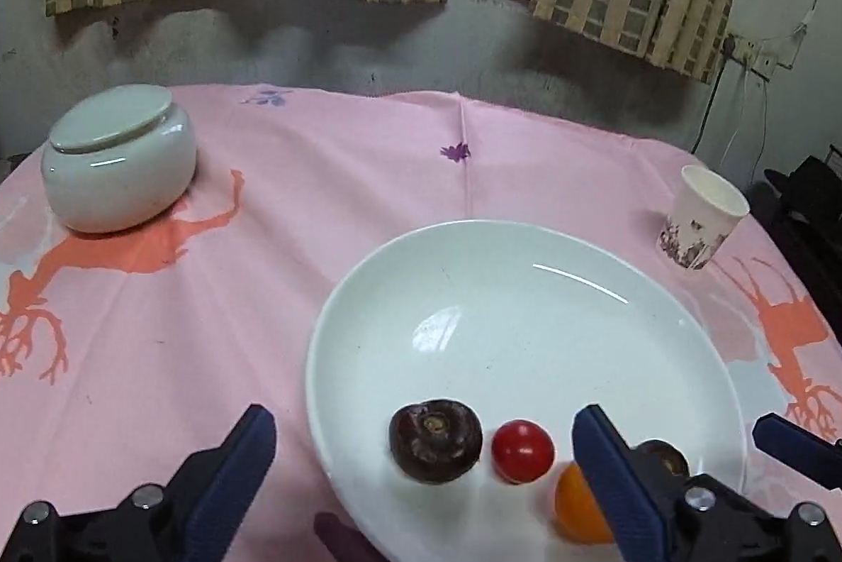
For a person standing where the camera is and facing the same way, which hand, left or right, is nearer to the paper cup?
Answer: Right
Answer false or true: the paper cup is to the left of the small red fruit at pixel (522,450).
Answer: False
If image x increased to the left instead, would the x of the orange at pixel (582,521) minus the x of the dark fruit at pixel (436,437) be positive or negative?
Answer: Negative
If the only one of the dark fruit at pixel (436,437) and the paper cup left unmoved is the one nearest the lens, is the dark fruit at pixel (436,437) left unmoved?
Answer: Yes
